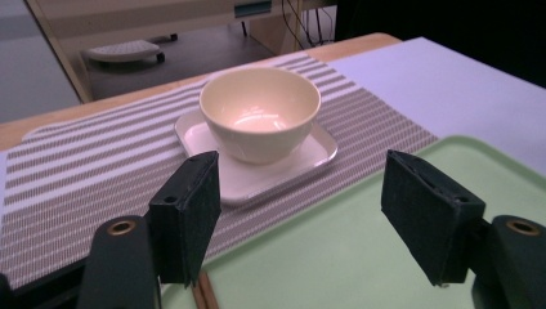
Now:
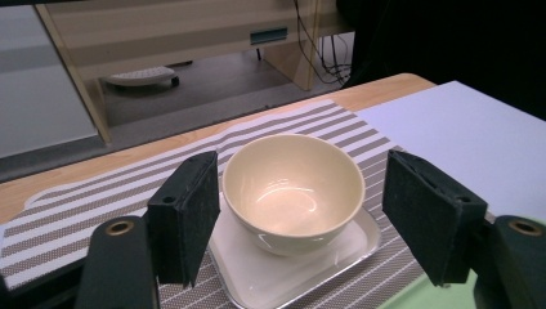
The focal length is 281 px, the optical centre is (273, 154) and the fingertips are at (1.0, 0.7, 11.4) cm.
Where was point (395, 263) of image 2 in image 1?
[350, 171]
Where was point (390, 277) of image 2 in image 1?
[345, 180]
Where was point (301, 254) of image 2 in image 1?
[271, 162]
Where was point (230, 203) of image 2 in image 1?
[208, 115]
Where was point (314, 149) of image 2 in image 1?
[283, 80]
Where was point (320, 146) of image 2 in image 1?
[287, 76]
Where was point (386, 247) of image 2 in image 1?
[344, 161]
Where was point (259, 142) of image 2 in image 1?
[234, 72]
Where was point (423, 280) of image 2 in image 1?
[374, 177]
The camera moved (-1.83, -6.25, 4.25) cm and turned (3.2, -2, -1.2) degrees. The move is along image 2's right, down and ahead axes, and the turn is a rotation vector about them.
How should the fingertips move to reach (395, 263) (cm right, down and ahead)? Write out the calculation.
Same point in image 1: (350, 171)
Lens distortion: small
Without the rotation = (350, 171) rotated by (-3.2, 2, 1.2) degrees = (361, 189)
Disparity in y = 189 - 263 = -74 px
Pixels from centre = 189 - 154 = 35 px
Depth = (focal length · move down - pixels from centre · move ahead) / disparity = (281 · (-6.25) - 35 · 4.25) / (-74) = (-1756.25 - 148.75) / (-74) = -1905 / (-74) = 25.7 cm
Right of the camera ≈ 11.4 cm
Down from the camera ≈ 10.1 cm
From the fingertips = (right, down, depth) - fingertips = (11.4, 10.1, 25.7) - (1.0, 0.7, 11.4) = (10.4, 9.4, 14.3) cm
Between the fingers? no
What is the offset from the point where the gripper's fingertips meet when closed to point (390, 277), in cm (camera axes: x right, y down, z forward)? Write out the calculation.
Same point in image 1: (345, 180)
Lens distortion: small
Without the rotation = (345, 180) rotated by (-3.2, 2, 1.2) degrees = (355, 198)
Disparity in y = 198 - 277 = -79 px
Pixels from centre = 198 - 154 = 44 px
Depth = (focal length · move down - pixels from centre · move ahead) / disparity = (281 · (-6.25) - 44 · 4.25) / (-79) = (-1756.25 - 187) / (-79) = -1943.25 / (-79) = 24.6 cm
Right of the camera = (x - centre x) · depth / focal length = (390 - 273) · 24.6 / 281 = 10.2 cm
Down from the camera = (y - centre y) · depth / focal length = (277 - 154) · 24.6 / 281 = 10.8 cm
From the fingertips = (right, down, depth) - fingertips = (10.2, 10.8, 24.6) - (1.0, 0.7, 11.4) = (9.2, 10.1, 13.2) cm
Between the fingers? no
